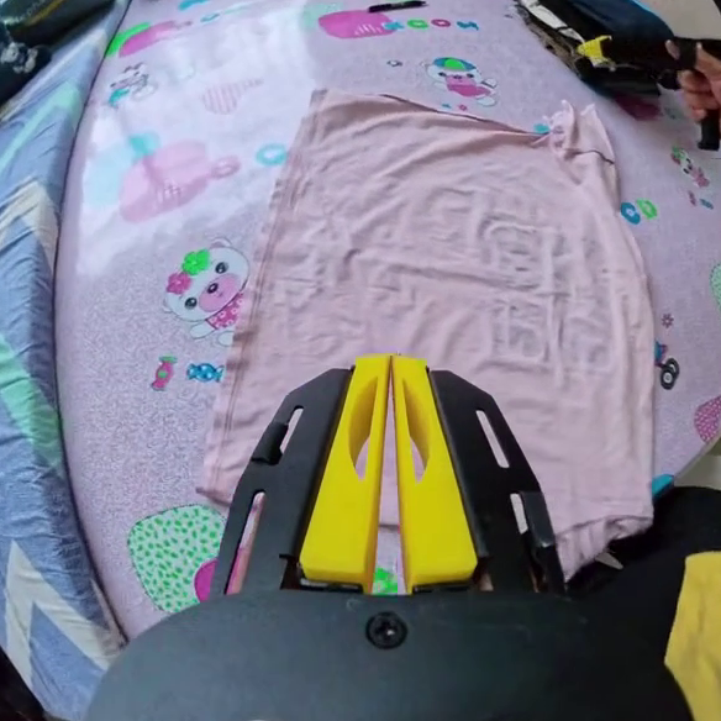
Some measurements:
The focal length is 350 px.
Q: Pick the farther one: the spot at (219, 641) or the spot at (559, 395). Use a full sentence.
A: As for the spot at (219, 641) and the spot at (559, 395), the farther away is the spot at (559, 395).
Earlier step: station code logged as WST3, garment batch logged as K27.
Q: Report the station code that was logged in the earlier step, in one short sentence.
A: The station code logged was WST3.
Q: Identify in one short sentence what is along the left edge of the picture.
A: It is a blue patterned fabric with white and green zigzag shapes.
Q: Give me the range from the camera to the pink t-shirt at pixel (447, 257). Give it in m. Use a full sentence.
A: Judging by eye, the pink t-shirt at pixel (447, 257) is 0.415 m from the camera.
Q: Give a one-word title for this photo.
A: Laundry
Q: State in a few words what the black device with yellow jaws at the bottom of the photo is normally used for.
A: Gripping and picking up objects
